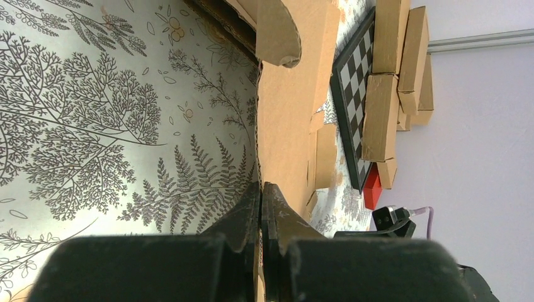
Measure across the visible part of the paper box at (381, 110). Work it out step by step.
Physical span ~ 17.9 cm
Opposite edges: (377, 161), (384, 74)
Span in the image = sqrt((384 - 377)**2 + (161 - 74)**2) = 87 px
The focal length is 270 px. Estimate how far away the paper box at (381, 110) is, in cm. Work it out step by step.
Distance = focal length * physical span / span in the image = 270 * 17.9 / 87 = 55.6 cm
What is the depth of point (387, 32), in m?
0.557
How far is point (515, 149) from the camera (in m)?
0.680
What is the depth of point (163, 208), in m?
0.223
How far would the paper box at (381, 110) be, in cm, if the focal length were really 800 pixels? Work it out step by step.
Distance = focal length * physical span / span in the image = 800 * 17.9 / 87 = 164.6 cm
